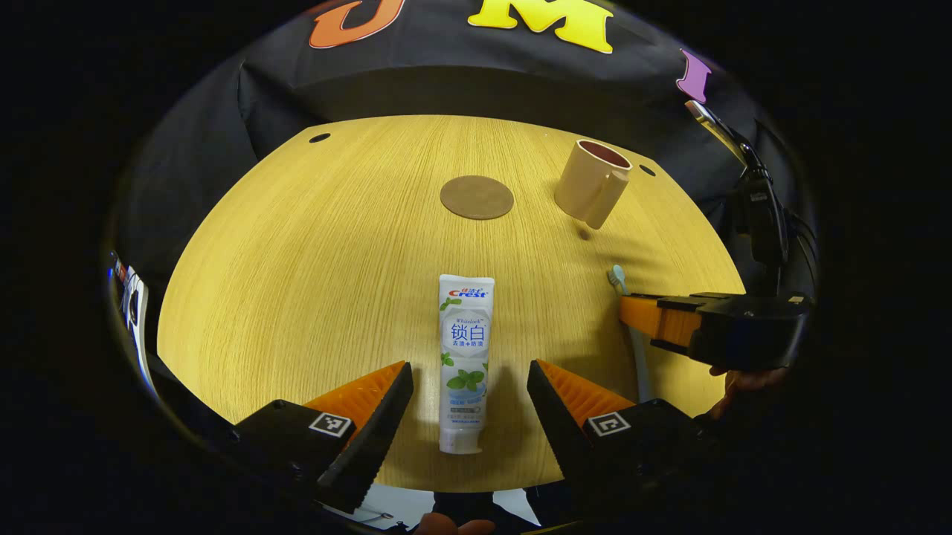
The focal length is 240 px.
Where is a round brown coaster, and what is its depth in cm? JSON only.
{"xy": [477, 197], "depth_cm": 28.1}
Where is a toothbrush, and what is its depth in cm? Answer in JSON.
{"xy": [617, 279], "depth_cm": 23.0}
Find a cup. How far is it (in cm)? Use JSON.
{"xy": [593, 180], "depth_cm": 23.7}
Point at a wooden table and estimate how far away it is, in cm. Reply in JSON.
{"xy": [297, 297], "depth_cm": 17.6}
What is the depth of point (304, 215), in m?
0.23
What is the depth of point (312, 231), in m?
0.22
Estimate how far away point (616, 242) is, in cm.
27.9
